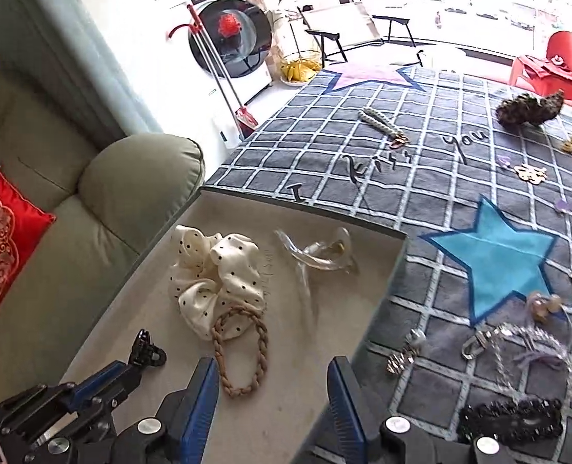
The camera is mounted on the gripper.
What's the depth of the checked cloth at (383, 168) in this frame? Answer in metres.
I'd say 0.316 m.

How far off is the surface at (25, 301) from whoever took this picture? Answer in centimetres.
The depth is 51.1 cm.

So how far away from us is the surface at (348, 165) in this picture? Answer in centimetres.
That's 33.0 cm.

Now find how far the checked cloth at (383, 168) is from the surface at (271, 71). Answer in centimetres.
My estimate is 194.8 cm.

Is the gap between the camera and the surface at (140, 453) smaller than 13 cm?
yes

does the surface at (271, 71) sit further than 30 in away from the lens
yes

